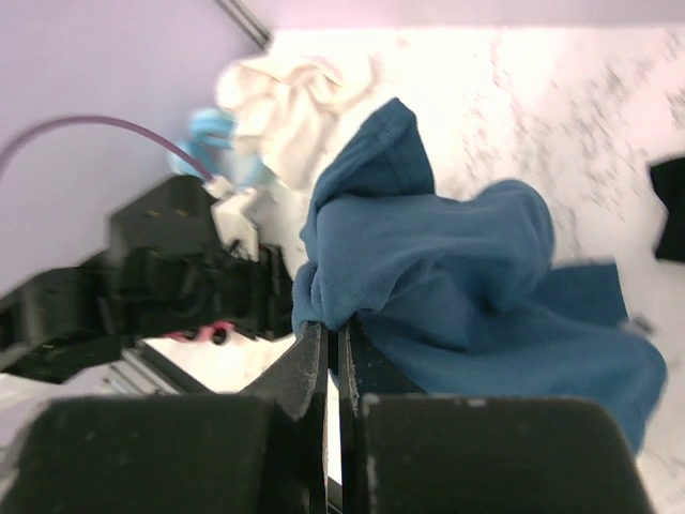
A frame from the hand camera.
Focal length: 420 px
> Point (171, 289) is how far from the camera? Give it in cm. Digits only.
34.2
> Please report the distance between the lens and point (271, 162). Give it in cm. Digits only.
68.1
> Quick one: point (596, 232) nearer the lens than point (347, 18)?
Yes
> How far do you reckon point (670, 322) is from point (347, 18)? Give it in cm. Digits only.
68.4
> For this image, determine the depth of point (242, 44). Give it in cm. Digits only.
89.0
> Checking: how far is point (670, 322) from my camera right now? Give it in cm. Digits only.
43.7
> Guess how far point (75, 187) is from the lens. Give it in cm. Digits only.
71.2
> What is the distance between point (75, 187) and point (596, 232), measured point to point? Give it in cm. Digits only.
79.6
